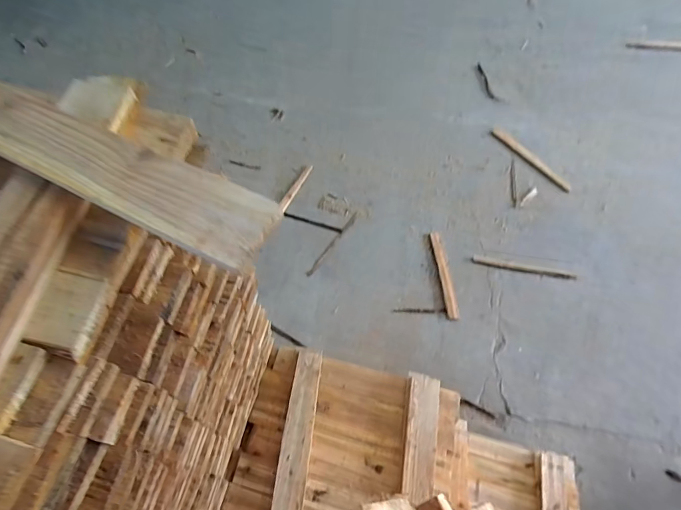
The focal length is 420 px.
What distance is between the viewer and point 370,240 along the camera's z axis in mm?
2321

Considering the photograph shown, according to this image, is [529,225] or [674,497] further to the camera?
[529,225]

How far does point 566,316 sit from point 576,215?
0.612 metres

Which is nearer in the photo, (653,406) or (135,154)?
(135,154)

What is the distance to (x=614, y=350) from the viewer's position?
2.095 m

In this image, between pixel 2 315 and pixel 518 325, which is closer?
pixel 2 315

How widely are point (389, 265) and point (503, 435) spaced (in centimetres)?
91.6

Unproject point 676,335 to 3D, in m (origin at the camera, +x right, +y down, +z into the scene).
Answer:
(1.554, 0.374, 2.155)

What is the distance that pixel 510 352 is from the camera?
81.99 inches

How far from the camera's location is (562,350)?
2.090 metres

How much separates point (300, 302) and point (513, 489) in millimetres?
1169

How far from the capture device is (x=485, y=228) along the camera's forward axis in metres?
2.429

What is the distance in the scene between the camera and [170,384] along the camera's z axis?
0.566 metres

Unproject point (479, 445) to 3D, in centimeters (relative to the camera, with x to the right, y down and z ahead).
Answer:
(49.1, 68.3, 157.6)

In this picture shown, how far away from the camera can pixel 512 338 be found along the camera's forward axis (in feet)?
6.963

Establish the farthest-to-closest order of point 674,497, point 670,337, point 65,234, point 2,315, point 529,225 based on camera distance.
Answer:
1. point 529,225
2. point 670,337
3. point 674,497
4. point 65,234
5. point 2,315

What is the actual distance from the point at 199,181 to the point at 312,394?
86.4 centimetres

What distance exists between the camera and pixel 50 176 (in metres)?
0.385

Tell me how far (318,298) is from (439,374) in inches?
26.73

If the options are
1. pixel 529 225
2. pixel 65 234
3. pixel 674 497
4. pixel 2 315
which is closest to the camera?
pixel 2 315

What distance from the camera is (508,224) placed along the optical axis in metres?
2.454

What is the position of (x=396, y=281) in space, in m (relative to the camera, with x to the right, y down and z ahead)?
(0.277, 0.139, 2.223)

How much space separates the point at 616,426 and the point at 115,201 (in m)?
2.249
